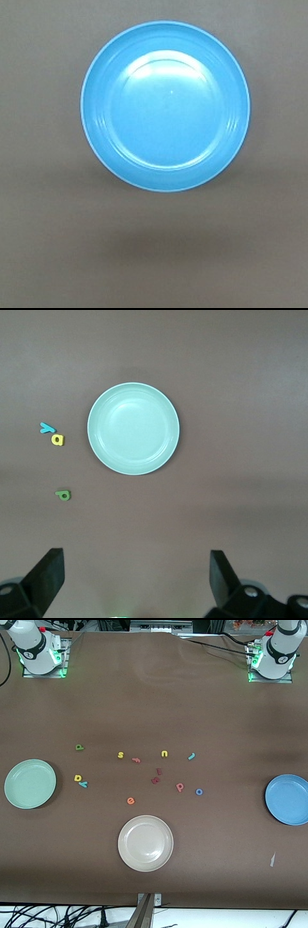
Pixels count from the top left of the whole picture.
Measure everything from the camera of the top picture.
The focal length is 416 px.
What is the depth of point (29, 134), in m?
0.51
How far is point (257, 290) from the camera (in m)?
0.57
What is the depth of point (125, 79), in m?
0.49
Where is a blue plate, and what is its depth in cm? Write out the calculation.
Pixel: (166, 107)
Endpoints: (165, 21), (165, 192)
Span in pixels = 192 - 21 = 171 px
Actual span ~ 19.6 cm
Distance from the camera = focal length * actual span / span in pixels = 416 * 19.6 / 171 = 47.7 cm
